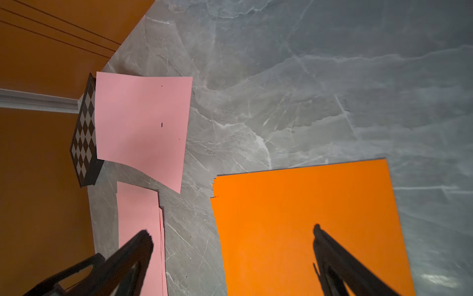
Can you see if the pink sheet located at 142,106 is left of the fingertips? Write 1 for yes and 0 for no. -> 1
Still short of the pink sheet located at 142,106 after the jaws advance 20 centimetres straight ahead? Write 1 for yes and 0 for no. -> 1
